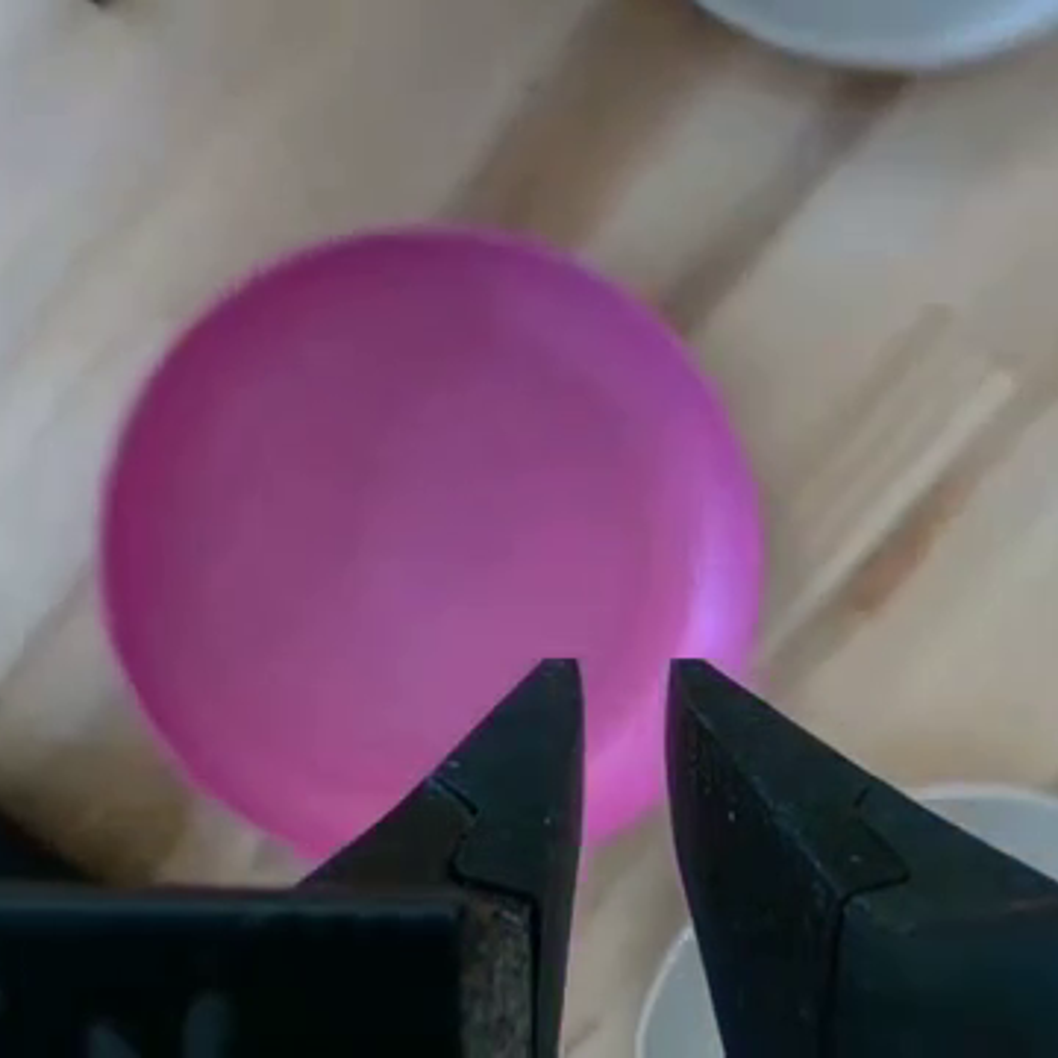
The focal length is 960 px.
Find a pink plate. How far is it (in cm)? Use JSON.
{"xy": [433, 498], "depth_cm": 29.7}
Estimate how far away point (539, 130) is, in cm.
28.6
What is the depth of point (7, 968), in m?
0.035
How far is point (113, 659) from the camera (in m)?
0.309
